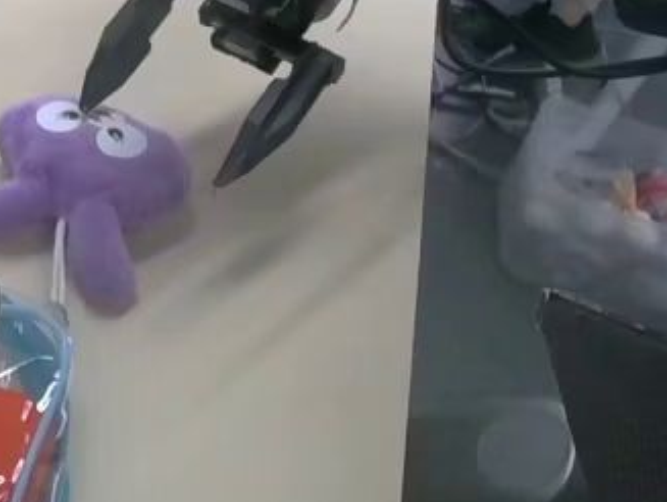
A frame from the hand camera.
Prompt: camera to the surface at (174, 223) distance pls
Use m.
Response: 0.38 metres from the camera.

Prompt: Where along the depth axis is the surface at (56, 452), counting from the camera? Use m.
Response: Roughly 0.28 metres from the viewpoint.

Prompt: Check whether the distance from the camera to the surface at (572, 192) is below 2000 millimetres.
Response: Yes

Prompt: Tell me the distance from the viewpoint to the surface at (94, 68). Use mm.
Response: Around 372 millimetres.

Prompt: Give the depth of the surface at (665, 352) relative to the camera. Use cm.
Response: It's about 8 centimetres away.

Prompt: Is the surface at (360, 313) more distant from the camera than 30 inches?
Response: No

